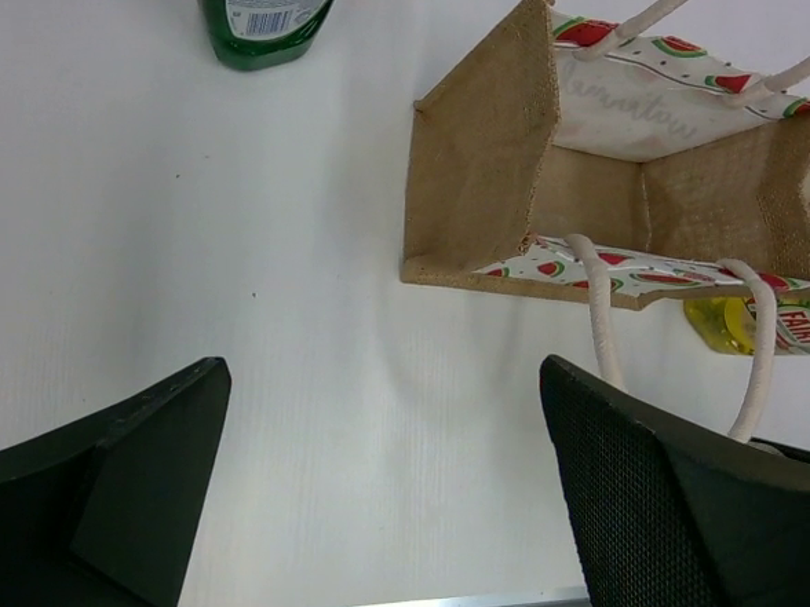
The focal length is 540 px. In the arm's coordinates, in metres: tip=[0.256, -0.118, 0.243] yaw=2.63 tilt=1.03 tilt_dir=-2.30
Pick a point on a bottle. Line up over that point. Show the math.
Bottle: at (263, 14)
Where the gripper would land: (273, 369)
Gap right in the image ≈ -0.020 m
Gap up in the image ≈ 0.203 m
Image right, in the arm's axes = (cos(yaw), sin(yaw)) = (cos(2.63), sin(2.63)) = (-0.872, 0.490)
Image up, in the arm's axes = (-sin(yaw), cos(yaw)) = (-0.490, -0.872)
Move = gap right × image right + gap up × image up = -0.020 × (-0.872, 0.490) + 0.203 × (-0.490, -0.872) = (-0.082, -0.187) m
Target = tip + move = (0.256, -0.118) + (-0.082, -0.187) = (0.174, -0.305) m
Length of the move = √((-0.082)² + (-0.187)²) = 0.204 m
Lined up already (within 0.02 m)? 0.204 ≥ 0.02, so no
